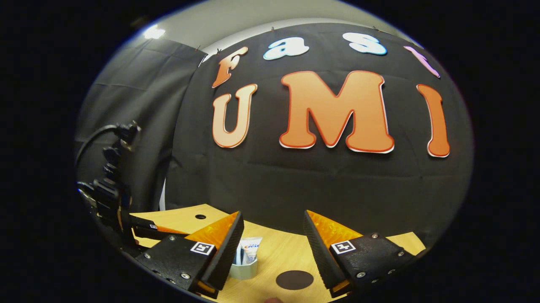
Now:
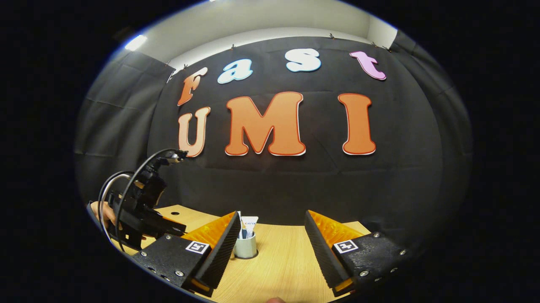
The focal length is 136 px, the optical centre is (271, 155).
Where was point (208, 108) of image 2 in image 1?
[254, 86]
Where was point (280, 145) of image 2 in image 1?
[362, 138]
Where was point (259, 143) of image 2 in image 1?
[333, 133]
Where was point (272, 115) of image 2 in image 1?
[350, 97]
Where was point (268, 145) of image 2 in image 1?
[346, 136]
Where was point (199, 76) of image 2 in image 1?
[238, 56]
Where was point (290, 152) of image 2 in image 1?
[374, 147]
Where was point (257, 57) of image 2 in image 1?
[309, 35]
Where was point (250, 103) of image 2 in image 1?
[317, 79]
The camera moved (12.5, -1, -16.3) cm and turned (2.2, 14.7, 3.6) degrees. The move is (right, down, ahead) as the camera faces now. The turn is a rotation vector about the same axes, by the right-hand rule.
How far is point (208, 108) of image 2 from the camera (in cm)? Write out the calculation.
Same point in image 1: (254, 86)
Lens distortion: too large to triangulate
Estimated depth ≈ 63.2 cm
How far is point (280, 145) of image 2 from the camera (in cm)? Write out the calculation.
Same point in image 1: (362, 138)
Lens distortion: too large to triangulate
Estimated depth ≈ 51.6 cm
